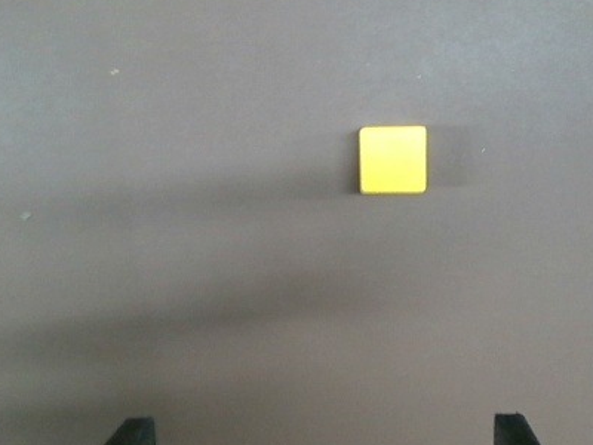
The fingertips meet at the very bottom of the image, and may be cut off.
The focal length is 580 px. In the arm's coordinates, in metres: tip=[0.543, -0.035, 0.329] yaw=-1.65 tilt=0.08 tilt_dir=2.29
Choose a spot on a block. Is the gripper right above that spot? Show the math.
Block: at (395, 159)
Where the gripper would land: (370, 218)
Gap right in the image ≈ 0.021 m
Gap up in the image ≈ 0.052 m
Image right, in the arm's axes = (cos(yaw), sin(yaw)) = (cos(-1.65), sin(-1.65)) = (-0.079, -0.997)
Image up, in the arm's axes = (-sin(yaw), cos(yaw)) = (0.997, -0.079)
Move = gap right × image right + gap up × image up = 0.021 × (-0.079, -0.997) + 0.052 × (0.997, -0.079) = (0.050, -0.025) m
Goal = tip + move = (0.543, -0.035) + (0.050, -0.025) = (0.593, -0.060) m
Distance to move = √(0.050² + (-0.025)²) = 0.056 m
Lined up (within 0.02 m)? 0.056 ≥ 0.02, so no
